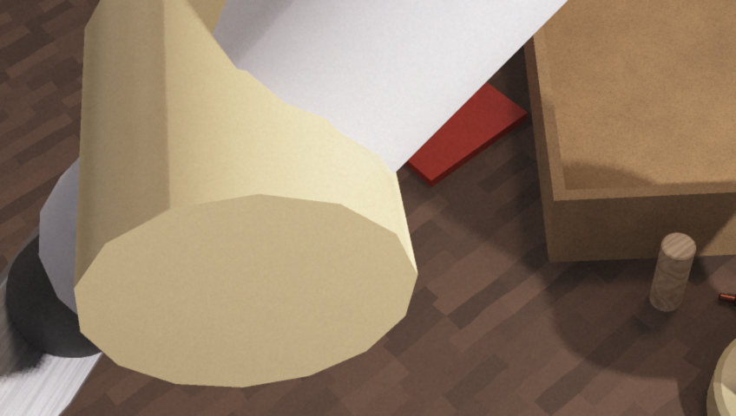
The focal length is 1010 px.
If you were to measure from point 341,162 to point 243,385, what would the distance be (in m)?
0.079

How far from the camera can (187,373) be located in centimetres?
26.4

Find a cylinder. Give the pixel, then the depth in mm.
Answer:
(672, 271), 675 mm

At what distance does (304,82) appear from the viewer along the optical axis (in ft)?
0.755

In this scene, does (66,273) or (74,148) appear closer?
(66,273)

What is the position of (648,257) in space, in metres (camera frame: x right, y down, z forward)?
(0.207, 0.037, 0.743)

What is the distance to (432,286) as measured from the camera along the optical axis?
29.40 inches

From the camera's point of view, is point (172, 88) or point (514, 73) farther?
point (514, 73)

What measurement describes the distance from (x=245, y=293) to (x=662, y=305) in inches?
20.80

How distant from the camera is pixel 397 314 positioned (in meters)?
0.256

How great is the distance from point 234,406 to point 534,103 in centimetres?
33.7

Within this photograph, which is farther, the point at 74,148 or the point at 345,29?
the point at 74,148

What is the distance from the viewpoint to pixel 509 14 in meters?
0.231

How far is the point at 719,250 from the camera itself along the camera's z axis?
73.5cm

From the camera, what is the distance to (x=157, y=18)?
0.820 feet

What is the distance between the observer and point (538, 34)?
791 mm

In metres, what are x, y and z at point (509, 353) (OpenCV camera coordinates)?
(0.099, 0.102, 0.707)

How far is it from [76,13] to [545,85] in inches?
18.90
